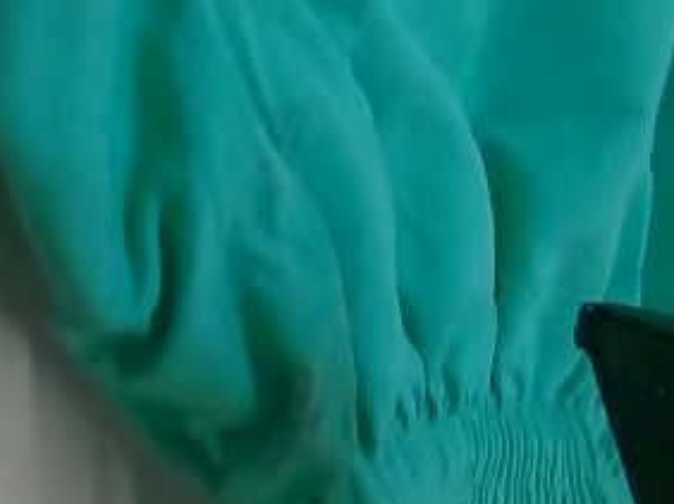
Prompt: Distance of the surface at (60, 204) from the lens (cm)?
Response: 8.7 centimeters

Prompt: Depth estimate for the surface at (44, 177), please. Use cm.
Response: 8.6 centimeters

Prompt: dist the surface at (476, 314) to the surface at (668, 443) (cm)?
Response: 6.8 centimeters

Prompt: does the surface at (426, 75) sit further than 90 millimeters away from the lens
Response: yes

